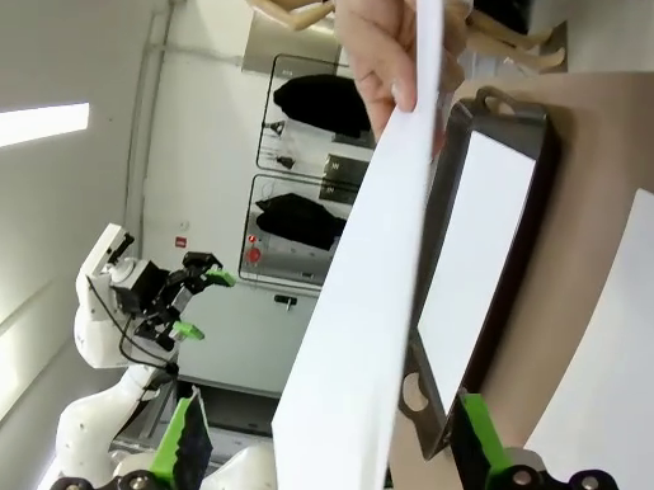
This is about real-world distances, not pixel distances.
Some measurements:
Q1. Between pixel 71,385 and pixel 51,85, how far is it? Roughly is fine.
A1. The vector from pixel 51,85 to pixel 71,385 has a length of 237 cm.

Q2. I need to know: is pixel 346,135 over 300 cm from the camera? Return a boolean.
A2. True

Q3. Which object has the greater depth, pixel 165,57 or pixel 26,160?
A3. Of the pair pixel 165,57 and pixel 26,160, the one farther out is pixel 165,57.

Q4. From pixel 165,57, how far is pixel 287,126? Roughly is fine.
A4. The direct distance between pixel 165,57 and pixel 287,126 works out to 135 cm.

